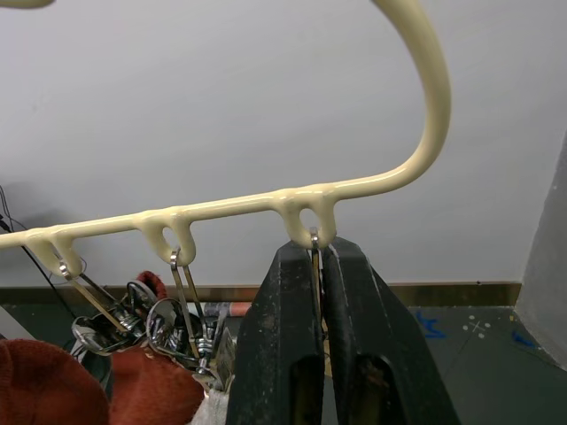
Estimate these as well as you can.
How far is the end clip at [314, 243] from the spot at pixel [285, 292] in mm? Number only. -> 23
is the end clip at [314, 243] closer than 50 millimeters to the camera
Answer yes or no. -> No
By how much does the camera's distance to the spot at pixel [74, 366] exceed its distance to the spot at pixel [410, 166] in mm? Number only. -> 72
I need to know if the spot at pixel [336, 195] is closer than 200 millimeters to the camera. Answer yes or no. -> Yes
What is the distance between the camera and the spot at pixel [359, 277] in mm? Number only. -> 75
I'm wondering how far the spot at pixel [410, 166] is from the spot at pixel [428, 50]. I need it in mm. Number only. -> 26
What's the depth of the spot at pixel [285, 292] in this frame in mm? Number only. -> 71
